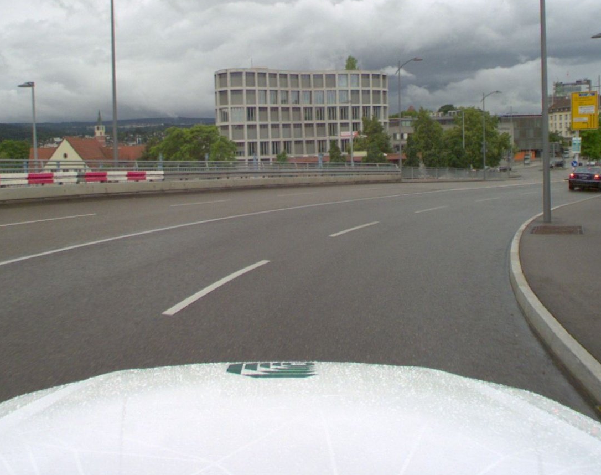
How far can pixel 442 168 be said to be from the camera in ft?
168

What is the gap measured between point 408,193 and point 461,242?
1283 centimetres

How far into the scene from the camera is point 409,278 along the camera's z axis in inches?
288

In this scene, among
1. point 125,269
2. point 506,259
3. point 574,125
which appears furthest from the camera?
point 574,125

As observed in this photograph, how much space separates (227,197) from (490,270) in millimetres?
12757

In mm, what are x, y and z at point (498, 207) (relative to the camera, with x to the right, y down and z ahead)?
(6612, -1077, 18727)

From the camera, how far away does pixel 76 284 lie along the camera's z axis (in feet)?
20.4

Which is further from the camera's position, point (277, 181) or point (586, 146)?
point (586, 146)

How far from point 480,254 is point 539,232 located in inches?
103

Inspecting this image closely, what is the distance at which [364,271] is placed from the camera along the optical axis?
7666mm

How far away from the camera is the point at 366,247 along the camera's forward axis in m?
9.75

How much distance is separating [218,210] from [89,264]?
7.45 metres

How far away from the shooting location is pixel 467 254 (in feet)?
31.1

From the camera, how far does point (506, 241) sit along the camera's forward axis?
11.1 metres

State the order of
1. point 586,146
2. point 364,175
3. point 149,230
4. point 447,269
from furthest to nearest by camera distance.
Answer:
1. point 586,146
2. point 364,175
3. point 149,230
4. point 447,269

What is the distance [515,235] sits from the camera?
10.9 meters

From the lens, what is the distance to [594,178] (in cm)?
3018

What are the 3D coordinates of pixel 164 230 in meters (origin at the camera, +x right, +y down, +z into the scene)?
(-2.75, -0.15, 10.63)

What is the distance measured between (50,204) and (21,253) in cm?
858

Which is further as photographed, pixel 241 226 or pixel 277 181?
pixel 277 181

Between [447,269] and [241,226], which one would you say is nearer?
[447,269]

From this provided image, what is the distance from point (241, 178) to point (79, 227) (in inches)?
695

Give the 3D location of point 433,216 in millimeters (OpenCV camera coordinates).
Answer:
(3618, -651, 15339)
